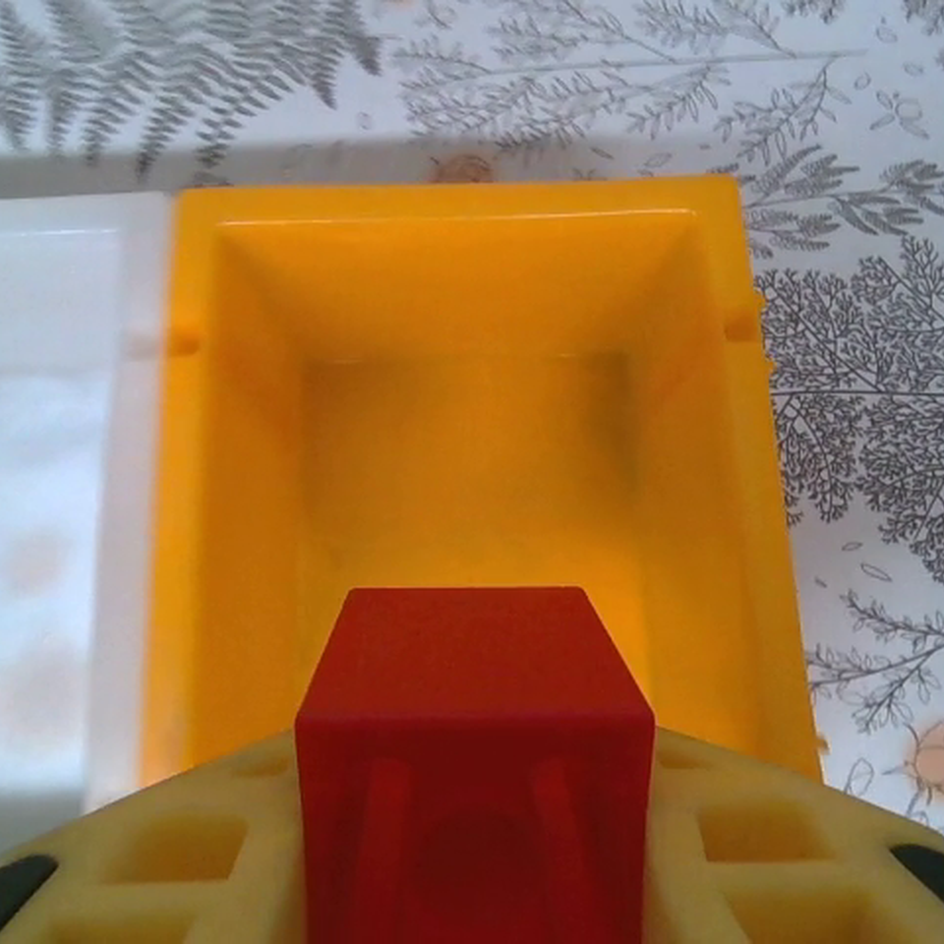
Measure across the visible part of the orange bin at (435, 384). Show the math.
Actual size ≈ 11.8 cm
Opposite edges: (160, 480), (776, 476)
Size in the image = √((776 - 160)² + (480 - 476)²) = 616 px
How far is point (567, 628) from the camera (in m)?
0.085
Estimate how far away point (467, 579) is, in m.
0.217
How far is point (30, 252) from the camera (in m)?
0.164
